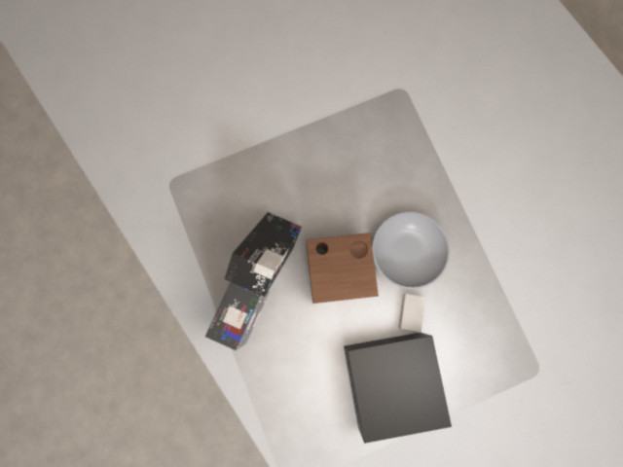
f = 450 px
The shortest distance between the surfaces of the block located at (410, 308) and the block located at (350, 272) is 2.0 inches.
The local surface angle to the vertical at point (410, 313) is 90°.
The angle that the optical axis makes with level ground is 81°.
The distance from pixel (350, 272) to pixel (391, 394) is 7.1 inches.
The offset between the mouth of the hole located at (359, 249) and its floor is 0.3 inches.
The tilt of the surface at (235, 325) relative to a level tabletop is 0°.
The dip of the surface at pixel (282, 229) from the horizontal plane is 54°.
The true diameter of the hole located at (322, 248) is 0.7 inches.
